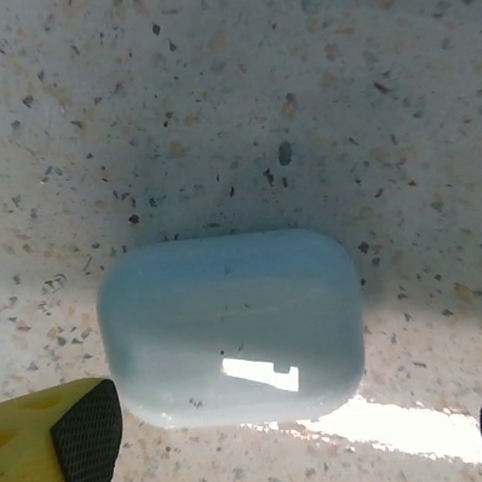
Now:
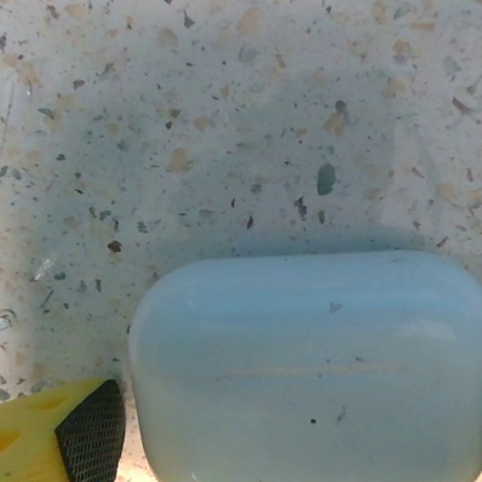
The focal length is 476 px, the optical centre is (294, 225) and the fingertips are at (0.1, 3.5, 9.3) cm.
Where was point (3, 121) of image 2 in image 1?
[46, 133]
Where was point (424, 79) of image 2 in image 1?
[350, 70]
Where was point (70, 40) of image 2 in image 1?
[89, 69]
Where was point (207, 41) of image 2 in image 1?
[187, 59]
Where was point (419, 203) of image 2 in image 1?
[357, 165]
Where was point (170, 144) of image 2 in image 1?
[167, 138]
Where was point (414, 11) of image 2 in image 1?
[337, 21]
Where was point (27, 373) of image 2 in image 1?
[77, 322]
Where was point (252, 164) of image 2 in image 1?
[229, 147]
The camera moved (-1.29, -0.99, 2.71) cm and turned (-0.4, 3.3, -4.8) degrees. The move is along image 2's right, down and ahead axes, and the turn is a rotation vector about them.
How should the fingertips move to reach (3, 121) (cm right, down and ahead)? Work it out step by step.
Same point in image 1: (46, 133)
Lens distortion: small
Corrected for the turn = (46, 133) rotated by (0.4, -3.3, 4.8) degrees = (19, 104)
Parallax in y = 104 - 121 = -17 px
Pixels from centre = 104 - 225 = -121 px
Depth = (focal length * move down - pixels from centre * move ahead) / parallax = (476 * (-0.99) - (-121) * 2.71) / (-17) = (-471.24 - (-327.91)) / (-17) = -143.33 / (-17) = 8.4 cm
Right of the camera = (x - centre x) * depth / focal length = (3 - 294) * 8.4 / 476 = -5.1 cm
Down from the camera = (y - centre y) * depth / focal length = (121 - 225) * 8.4 / 476 = -1.8 cm
Offset = (right, down, depth) - fingertips = (-5.1, -1.8, 8.4) - (0.1, 3.5, 9.3) = (-5.2, -5.3, -0.9) cm
Between the fingers? no
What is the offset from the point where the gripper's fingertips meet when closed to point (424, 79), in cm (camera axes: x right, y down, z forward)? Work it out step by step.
Same point in image 1: (350, 70)
Lens distortion: small
Corrected for the turn = (350, 70) rotated by (0.4, -3.3, 4.8) degrees = (335, 71)
Parallax in x = 335 - 424 = -89 px
Pixels from centre = 335 - 294 = 41 px
Depth = (focal length * move right - pixels from centre * move ahead) / parallax = (476 * (-1.29) - 41 * 2.71) / (-89) = (-614.04 - 111.11) / (-89) = -725.15 / (-89) = 8.1 cm
Right of the camera = (x - centre x) * depth / focal length = (424 - 294) * 8.1 / 476 = 2.2 cm
Down from the camera = (y - centre y) * depth / focal length = (79 - 225) * 8.1 / 476 = -2.5 cm
Offset = (right, down, depth) - fingertips = (2.2, -2.5, 8.1) - (0.1, 3.5, 9.3) = (2.1, -6.0, -1.2) cm
Between the fingers? no
